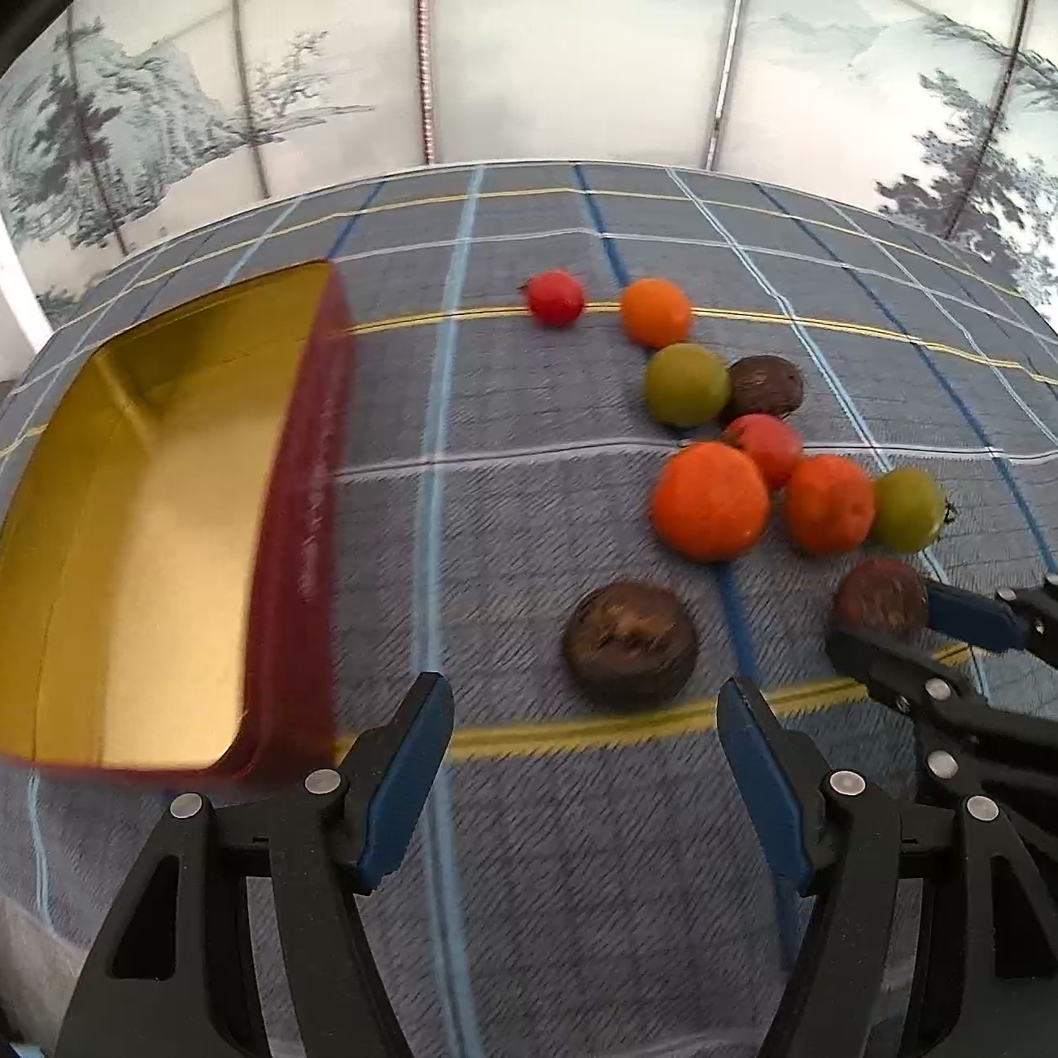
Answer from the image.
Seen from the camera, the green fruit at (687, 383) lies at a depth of 189 millimetres.
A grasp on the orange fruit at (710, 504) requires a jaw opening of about 39 millimetres.
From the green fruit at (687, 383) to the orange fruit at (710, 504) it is 62 millimetres.
